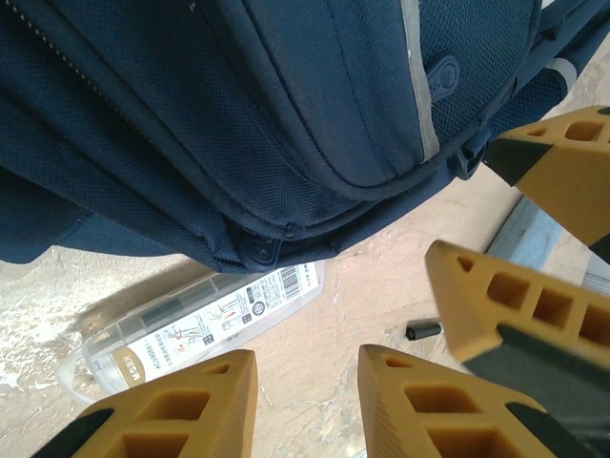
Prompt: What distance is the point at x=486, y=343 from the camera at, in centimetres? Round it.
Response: Somewhere near 11 cm.

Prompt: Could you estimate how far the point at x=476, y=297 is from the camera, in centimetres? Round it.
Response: Its depth is about 11 cm.

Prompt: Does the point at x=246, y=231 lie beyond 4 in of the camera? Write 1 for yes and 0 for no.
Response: 1

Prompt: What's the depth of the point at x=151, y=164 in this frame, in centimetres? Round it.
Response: Roughly 10 cm from the viewpoint.

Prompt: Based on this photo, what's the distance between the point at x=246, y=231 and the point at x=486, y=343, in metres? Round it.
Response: Close to 0.08 m.

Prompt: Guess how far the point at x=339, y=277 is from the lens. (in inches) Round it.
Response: The point at x=339, y=277 sits about 10 in away.

